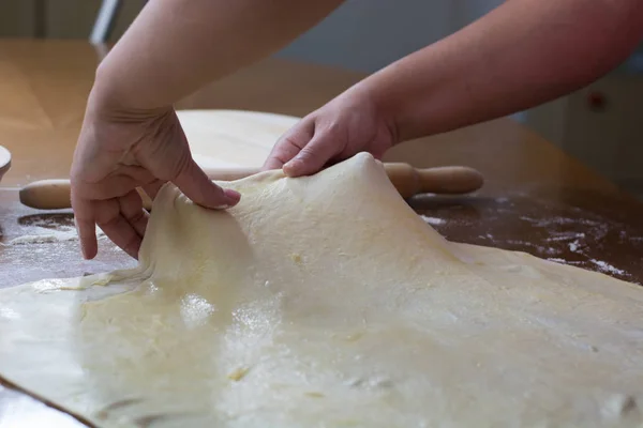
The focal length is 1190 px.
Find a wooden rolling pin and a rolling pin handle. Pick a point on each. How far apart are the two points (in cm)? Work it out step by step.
Wooden rolling pin: pixel (393, 169), depth ~ 106.2 cm
Rolling pin handle: pixel (449, 180), depth ~ 112.1 cm
Offset across the image ~ 5.7 cm
Depth offset = 112.1 - 106.2 = 5.9 cm
Straight-line distance = sqrt(offset across the image**2 + depth offset**2) = sqrt(5.7**2 + 5.9**2) = 8.2 cm
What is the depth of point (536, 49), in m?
1.025
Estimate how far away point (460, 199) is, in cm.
113.1
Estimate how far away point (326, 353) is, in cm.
74.2
